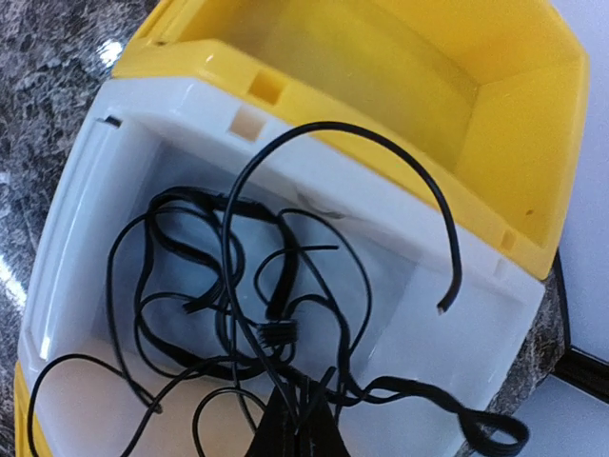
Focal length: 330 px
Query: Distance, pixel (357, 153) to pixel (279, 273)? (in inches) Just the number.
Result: 3.5
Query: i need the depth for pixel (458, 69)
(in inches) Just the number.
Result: 6.5
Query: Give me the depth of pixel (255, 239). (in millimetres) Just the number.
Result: 148
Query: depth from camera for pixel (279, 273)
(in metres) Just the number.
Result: 0.153
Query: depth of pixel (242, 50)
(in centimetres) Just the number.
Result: 13.6
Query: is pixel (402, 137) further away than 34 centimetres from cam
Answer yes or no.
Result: No.
